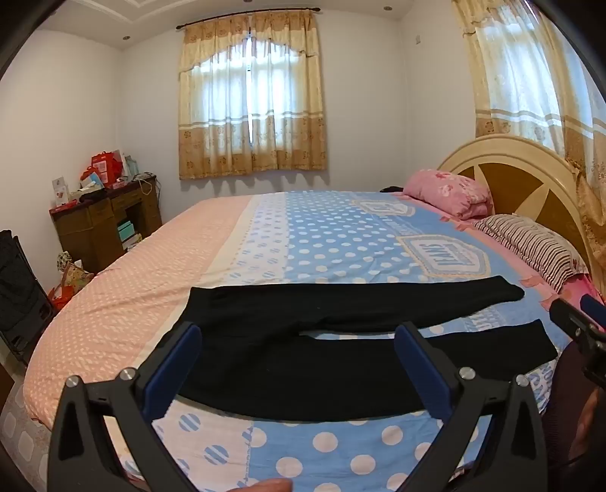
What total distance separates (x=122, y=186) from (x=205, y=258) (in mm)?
1753

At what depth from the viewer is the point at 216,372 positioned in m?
0.293

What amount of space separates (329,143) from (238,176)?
0.987m

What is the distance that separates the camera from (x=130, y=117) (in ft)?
5.876

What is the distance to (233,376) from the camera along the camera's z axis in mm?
294

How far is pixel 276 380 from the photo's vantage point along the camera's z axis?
0.293 meters

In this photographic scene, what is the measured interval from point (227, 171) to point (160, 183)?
0.840 m

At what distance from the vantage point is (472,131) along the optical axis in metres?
1.087

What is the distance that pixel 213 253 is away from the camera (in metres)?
0.690

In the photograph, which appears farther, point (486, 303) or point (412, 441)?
point (486, 303)

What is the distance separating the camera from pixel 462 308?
0.398m

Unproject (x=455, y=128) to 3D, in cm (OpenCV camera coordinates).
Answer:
(124.3, -101.1, 126.7)

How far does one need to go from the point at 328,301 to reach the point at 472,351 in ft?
1.009

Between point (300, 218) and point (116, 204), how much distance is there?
5.540ft

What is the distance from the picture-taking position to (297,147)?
2080 millimetres

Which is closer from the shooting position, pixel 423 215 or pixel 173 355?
pixel 173 355

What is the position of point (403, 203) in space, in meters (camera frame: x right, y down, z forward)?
(0.626, -0.316, 1.209)

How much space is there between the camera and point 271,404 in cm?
26.0

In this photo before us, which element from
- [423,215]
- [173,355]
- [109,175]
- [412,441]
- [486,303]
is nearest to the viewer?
[173,355]

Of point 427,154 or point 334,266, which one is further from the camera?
point 427,154

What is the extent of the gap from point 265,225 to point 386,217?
21.42 inches

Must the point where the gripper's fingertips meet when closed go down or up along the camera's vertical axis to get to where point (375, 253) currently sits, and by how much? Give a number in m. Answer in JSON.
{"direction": "up", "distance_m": 0.048}

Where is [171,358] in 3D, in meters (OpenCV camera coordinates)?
(-0.050, 0.041, 0.078)

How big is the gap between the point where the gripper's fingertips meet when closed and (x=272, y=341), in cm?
25.2

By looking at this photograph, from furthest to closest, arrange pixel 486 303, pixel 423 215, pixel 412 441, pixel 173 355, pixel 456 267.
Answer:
pixel 423 215 > pixel 456 267 > pixel 486 303 > pixel 412 441 > pixel 173 355

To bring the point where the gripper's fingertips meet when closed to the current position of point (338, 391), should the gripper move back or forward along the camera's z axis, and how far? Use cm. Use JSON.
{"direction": "forward", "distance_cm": 14.6}

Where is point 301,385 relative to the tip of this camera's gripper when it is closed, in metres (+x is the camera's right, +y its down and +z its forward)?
(0.008, 0.142, 0.156)
